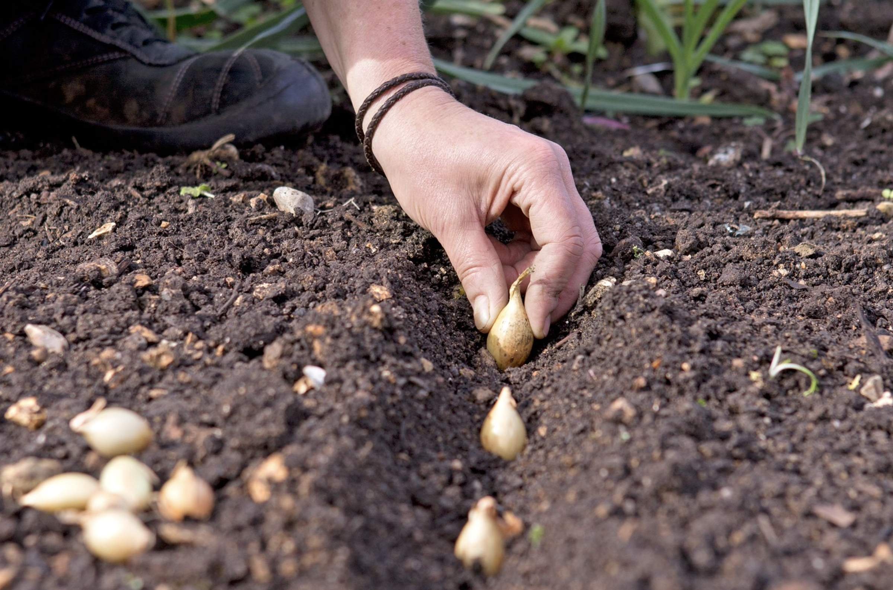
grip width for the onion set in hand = 2.1cm
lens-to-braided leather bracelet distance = 53.0cm
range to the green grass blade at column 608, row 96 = 79.3cm
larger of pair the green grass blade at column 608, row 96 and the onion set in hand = the green grass blade
